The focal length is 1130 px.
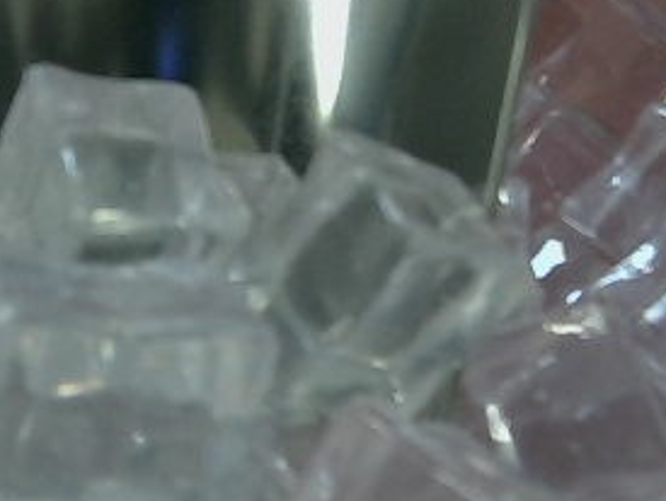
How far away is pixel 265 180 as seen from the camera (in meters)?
0.130

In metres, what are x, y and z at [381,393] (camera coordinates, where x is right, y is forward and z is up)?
(0.005, 0.124, -0.016)

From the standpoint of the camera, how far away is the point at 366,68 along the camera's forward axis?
13.7cm

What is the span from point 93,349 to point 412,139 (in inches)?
2.05

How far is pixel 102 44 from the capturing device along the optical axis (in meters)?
0.133

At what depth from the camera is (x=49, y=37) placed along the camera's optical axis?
13.2cm

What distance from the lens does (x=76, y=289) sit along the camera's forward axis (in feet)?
0.354

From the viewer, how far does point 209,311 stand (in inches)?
4.36

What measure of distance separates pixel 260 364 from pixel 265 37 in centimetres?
4.4

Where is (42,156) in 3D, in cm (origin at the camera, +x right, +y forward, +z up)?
(-3.1, 11.8, 1.0)

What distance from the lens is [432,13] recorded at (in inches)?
5.41

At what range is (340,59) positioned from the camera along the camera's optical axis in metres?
0.137

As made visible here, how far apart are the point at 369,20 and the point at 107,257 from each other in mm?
45

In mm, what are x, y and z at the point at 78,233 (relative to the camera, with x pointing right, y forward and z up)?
(-27, 117, 2)

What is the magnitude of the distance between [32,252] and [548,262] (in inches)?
4.18

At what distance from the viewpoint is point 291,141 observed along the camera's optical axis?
13.7cm
